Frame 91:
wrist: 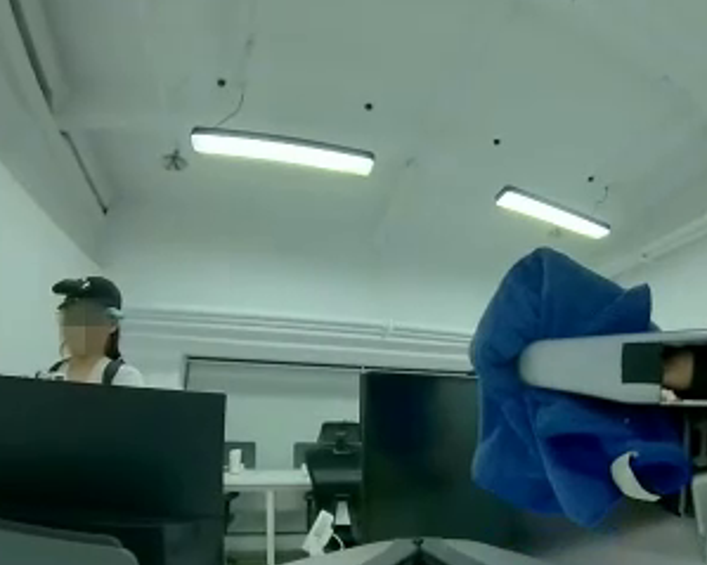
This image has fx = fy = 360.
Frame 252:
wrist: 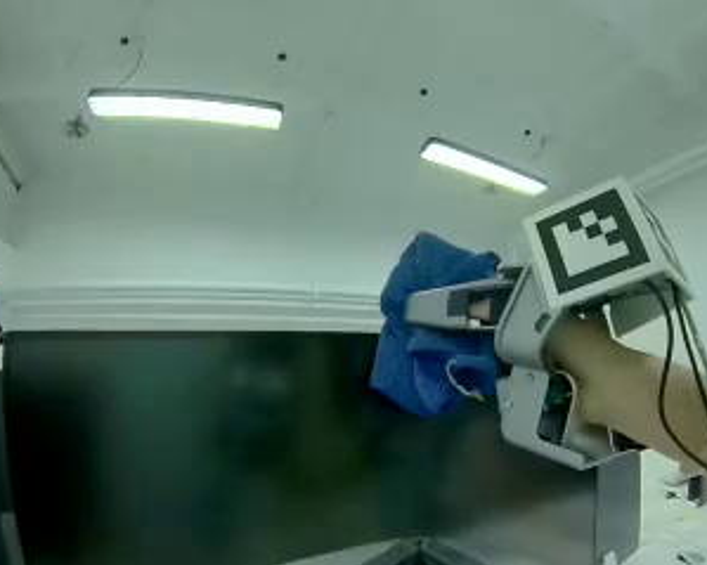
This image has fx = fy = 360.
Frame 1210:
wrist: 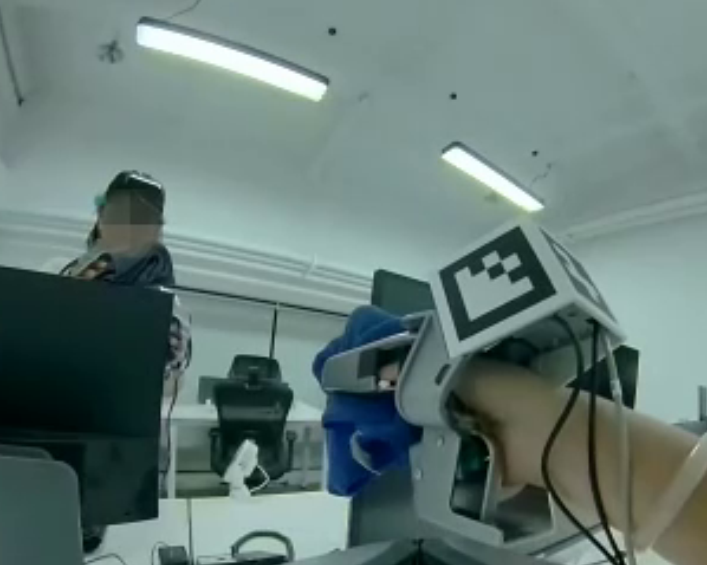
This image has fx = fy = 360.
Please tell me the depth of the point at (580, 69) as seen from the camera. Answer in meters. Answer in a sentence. It's roughly 2.28 m from the lens.
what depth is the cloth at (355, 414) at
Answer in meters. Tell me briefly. 0.22 m or so.
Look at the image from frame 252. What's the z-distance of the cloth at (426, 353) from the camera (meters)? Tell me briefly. 0.27 m or so.
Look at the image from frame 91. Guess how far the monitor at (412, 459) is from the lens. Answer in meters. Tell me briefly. Depth: 0.31 m.
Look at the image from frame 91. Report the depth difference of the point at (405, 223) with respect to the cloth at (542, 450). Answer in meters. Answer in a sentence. My estimate is 3.66 m.
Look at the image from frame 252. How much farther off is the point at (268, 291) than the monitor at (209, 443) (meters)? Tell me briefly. Approximately 2.88 m.
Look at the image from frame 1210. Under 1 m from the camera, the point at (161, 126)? no
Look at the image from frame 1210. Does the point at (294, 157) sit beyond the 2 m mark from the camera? yes
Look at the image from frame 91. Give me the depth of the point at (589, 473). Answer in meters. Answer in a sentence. Its depth is about 0.14 m.
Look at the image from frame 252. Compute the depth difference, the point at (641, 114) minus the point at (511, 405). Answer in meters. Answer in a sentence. It's 2.31 m deeper.
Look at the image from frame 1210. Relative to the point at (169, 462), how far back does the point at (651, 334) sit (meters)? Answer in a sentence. I'd say 0.41 m.
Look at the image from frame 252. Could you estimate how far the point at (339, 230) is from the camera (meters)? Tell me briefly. 3.74 m.
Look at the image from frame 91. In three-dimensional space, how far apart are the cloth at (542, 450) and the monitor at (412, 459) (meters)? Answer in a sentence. That's roughly 0.18 m.
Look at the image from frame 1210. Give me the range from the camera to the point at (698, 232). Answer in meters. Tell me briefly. 2.43 m.
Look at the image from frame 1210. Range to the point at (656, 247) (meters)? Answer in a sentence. The camera is 2.78 m from the point at (656, 247).
